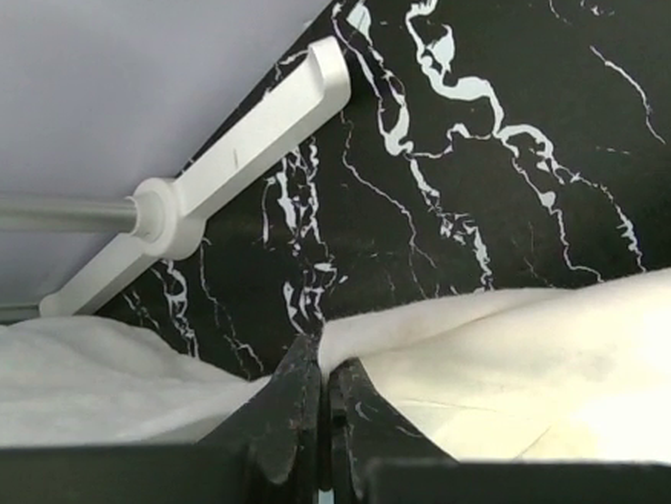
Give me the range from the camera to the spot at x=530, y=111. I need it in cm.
It's 27.9 centimetres away.
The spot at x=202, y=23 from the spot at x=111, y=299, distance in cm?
About 26.3 centimetres, straight-line.
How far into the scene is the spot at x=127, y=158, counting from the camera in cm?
About 41.0 centimetres.
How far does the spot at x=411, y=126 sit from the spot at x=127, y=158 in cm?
I get 20.2 centimetres.
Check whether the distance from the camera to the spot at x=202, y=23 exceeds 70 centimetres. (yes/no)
No
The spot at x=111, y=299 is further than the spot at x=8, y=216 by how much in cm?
by 16.5 centimetres
